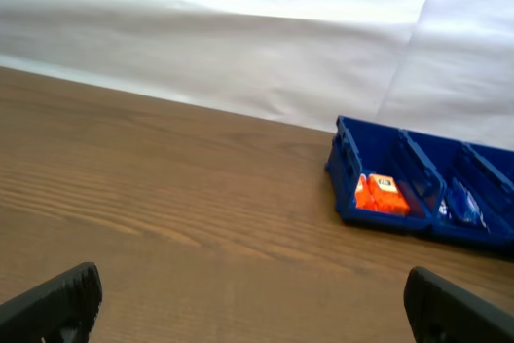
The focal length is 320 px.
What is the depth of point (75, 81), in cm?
61.7
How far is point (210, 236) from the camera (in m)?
0.336
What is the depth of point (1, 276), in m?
0.256
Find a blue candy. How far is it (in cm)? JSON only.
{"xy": [457, 203], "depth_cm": 39.9}
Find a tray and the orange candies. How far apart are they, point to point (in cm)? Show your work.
Tray: at (346, 172), depth ≈ 39.9 cm
Orange candies: at (382, 191), depth ≈ 39.6 cm
Offset across the image ≈ 5.0 cm
Depth offset = 39.9 - 39.6 = 0.3 cm
Distance = √(offset across the image² + depth offset²) = √(5.0² + 0.3²) = 5.0 cm
